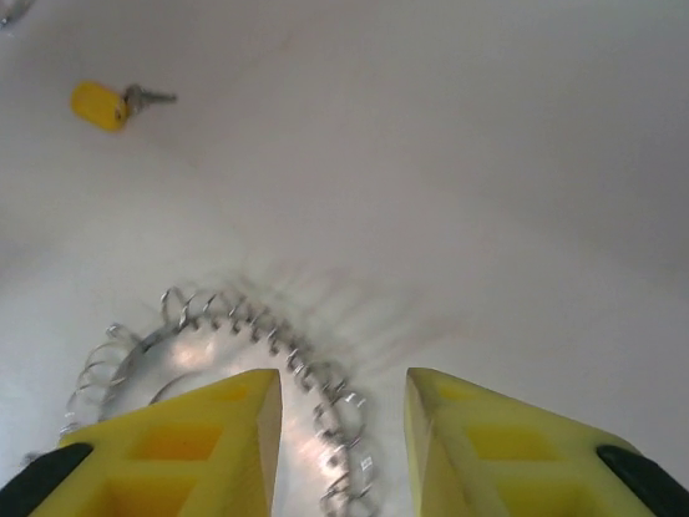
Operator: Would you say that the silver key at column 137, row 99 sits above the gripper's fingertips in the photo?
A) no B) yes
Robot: B
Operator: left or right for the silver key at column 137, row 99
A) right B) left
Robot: B
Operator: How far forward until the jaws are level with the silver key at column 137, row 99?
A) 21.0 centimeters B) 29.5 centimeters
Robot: A
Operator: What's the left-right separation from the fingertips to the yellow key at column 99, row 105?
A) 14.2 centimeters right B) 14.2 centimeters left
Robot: B
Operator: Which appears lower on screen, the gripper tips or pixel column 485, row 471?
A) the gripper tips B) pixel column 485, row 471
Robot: B
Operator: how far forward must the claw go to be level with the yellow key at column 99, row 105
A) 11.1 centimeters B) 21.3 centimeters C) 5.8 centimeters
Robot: B
